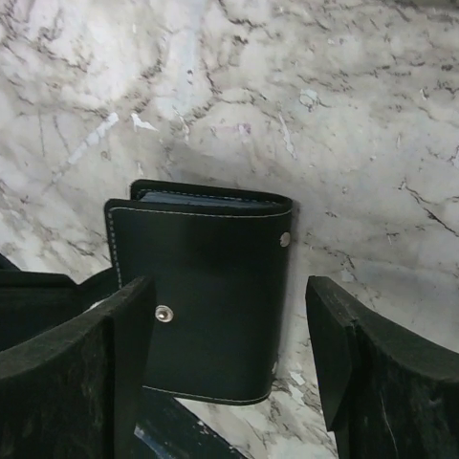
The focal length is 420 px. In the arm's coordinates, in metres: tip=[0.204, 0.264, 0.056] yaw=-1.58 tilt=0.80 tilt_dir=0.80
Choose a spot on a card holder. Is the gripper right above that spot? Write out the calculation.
Card holder: at (198, 236)
Going straight down, the gripper lands at: (280, 254)
Error right in the picture ≈ -0.027 m
Error up in the picture ≈ 0.008 m
Picture right, in the arm's axes = (cos(yaw), sin(yaw)) = (cos(-1.58), sin(-1.58)) = (-0.009, -1.000)
Picture up, in the arm's axes = (-sin(yaw), cos(yaw)) = (1.000, -0.009)
Move = error right × picture right + error up × picture up = -0.027 × (-0.009, -1.000) + 0.008 × (1.000, -0.009) = (0.008, 0.027) m
Target = tip + move = (0.204, 0.264) + (0.008, 0.027) = (0.212, 0.291) m
Distance to move = √(0.008² + 0.027²) = 0.028 m
Lined up (within 0.02 m)? 0.028 ≥ 0.02, so no
